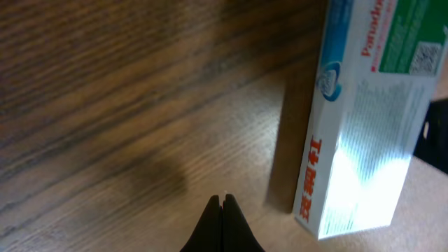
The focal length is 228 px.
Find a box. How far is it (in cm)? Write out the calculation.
Pixel: (364, 133)
Opposite edges: (311, 107), (421, 126)
Size in pixels = √((421 - 311)² + (126 - 107)²) = 112 px
Actual size ≈ 5.7 cm
Distance from the camera = focal length · actual size / size in pixels = 228 · 5.7 / 112 = 11.6 cm
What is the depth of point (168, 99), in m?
0.094
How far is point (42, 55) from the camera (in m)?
0.075
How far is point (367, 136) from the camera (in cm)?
10.7
